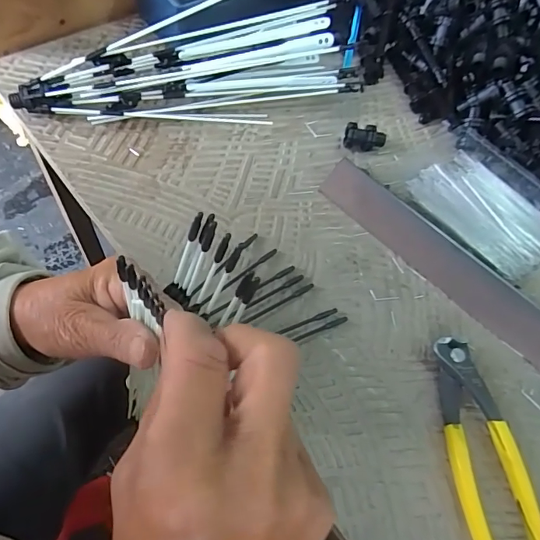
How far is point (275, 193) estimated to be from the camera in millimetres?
400

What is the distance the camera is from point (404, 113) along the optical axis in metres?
0.483

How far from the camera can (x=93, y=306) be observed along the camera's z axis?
228 millimetres

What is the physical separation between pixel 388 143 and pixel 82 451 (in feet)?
1.475

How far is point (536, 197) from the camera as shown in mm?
422

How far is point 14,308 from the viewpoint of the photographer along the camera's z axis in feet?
0.785

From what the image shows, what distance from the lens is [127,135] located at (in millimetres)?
410

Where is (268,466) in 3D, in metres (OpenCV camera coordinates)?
(0.000, 0.058, 0.128)

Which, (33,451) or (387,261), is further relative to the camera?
(33,451)

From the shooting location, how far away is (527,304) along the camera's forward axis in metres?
0.341

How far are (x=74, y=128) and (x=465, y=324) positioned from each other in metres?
0.378

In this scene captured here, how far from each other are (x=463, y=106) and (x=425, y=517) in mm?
379

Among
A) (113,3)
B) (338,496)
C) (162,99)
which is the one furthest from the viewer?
(113,3)

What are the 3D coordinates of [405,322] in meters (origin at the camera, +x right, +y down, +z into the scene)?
(0.104, 0.041, 0.350)

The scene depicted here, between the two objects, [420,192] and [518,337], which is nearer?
[518,337]

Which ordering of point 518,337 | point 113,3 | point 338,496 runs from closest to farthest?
point 338,496 → point 518,337 → point 113,3

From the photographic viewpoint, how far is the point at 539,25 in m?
0.457

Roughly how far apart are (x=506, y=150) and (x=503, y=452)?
0.273m

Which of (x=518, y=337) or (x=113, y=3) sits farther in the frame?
(x=113, y=3)

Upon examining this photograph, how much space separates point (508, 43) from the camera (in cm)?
45.2

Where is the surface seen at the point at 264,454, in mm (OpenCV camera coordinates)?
(-2, 54, 129)

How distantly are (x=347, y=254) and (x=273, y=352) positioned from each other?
24.3 centimetres

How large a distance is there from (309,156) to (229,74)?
0.106 metres
